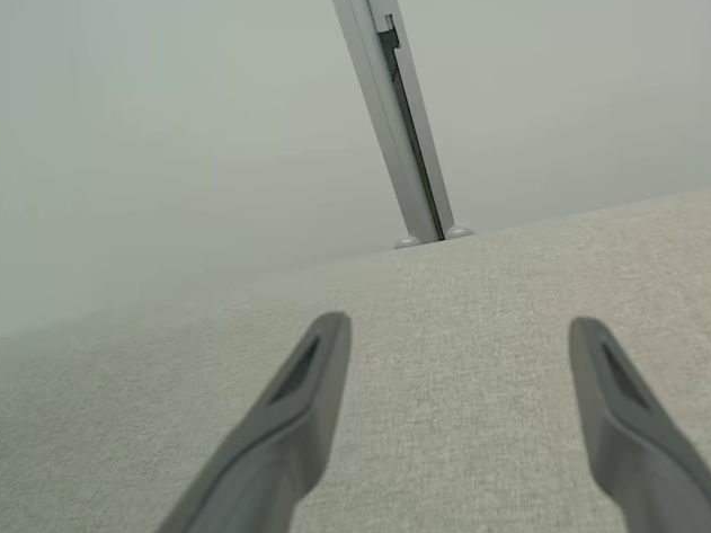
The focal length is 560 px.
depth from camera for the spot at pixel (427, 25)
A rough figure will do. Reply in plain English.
Around 601 mm.
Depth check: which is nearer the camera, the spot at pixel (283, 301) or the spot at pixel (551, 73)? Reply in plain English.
The spot at pixel (283, 301) is nearer.
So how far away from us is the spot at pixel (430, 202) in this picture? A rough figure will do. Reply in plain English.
Around 715 mm.
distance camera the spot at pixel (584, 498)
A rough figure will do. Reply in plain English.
About 177 mm.
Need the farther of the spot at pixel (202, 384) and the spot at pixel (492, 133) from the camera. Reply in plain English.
The farther one is the spot at pixel (492, 133).
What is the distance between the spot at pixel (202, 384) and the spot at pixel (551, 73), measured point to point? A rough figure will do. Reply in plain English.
Close to 487 mm.
